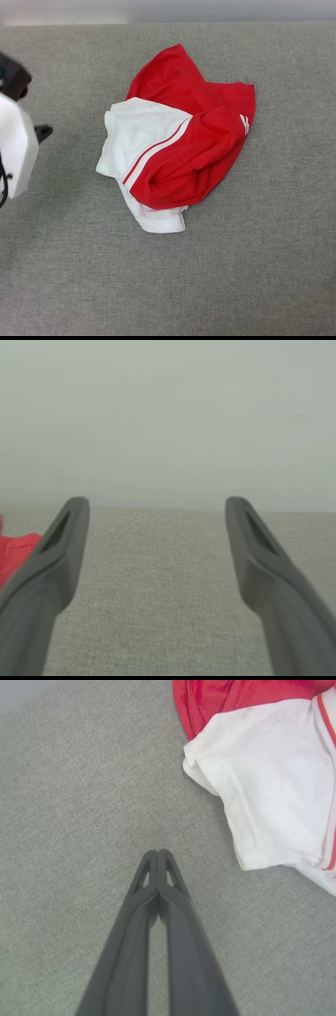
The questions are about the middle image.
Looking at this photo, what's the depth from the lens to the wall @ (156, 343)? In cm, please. Approx. 49.7 cm.
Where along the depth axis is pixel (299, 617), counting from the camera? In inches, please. Approx. 2.8 in.
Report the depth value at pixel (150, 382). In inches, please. Approx. 20.6 in.
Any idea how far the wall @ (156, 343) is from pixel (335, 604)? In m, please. Approx. 0.414 m.
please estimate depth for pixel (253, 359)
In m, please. Approx. 0.502 m.
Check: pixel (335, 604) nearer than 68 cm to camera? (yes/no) Yes.
